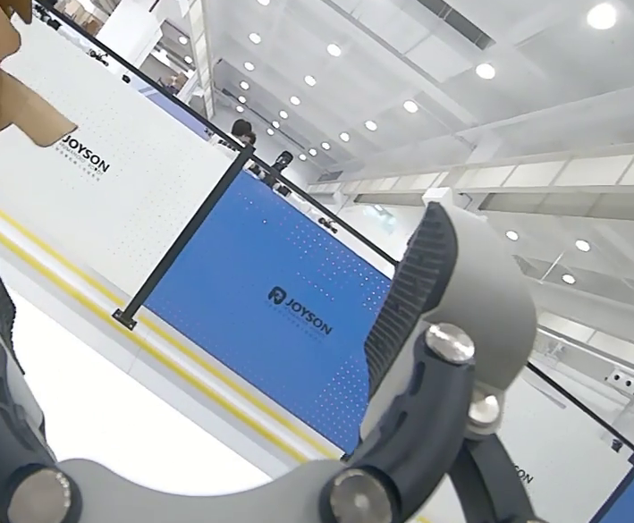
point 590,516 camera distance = 298.6cm
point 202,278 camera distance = 204.6cm
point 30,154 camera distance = 171.5cm
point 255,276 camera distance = 210.4cm
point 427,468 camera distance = 7.3cm
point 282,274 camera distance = 213.1cm
